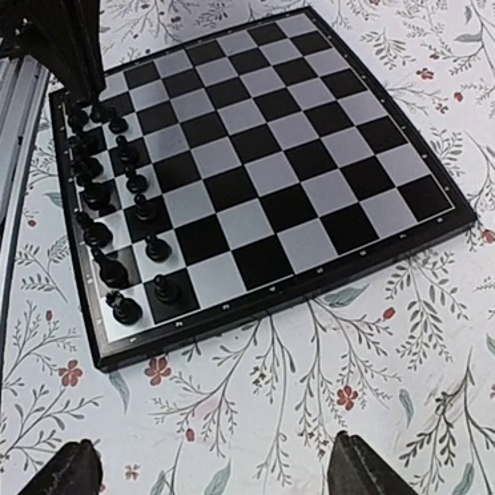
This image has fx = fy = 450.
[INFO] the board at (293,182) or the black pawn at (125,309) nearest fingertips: the black pawn
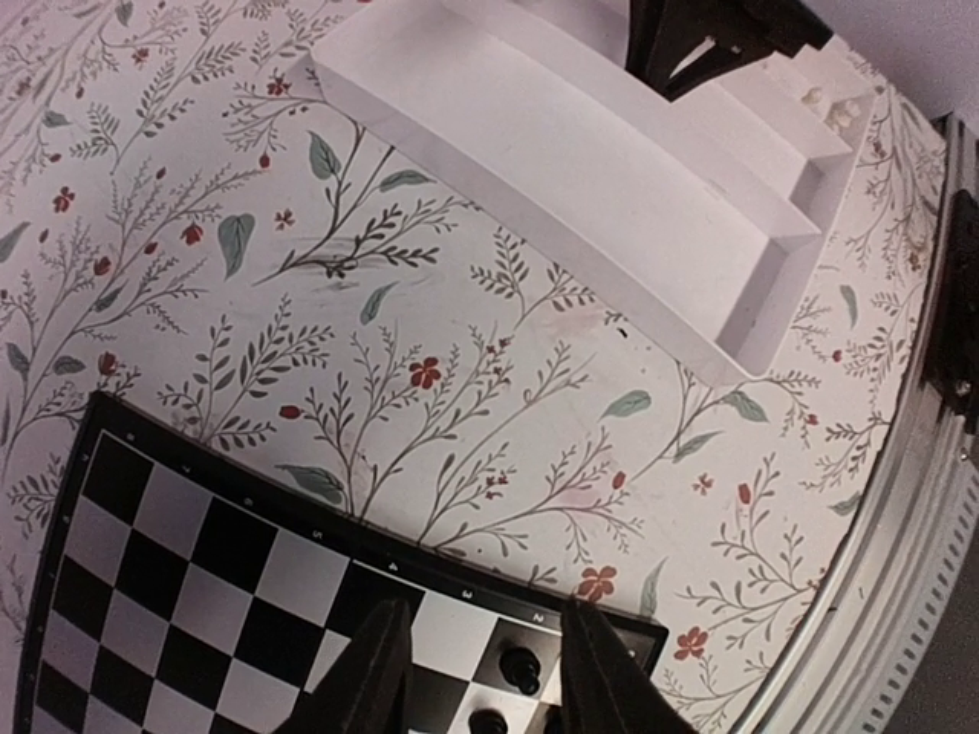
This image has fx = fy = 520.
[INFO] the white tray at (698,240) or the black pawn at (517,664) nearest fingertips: the black pawn
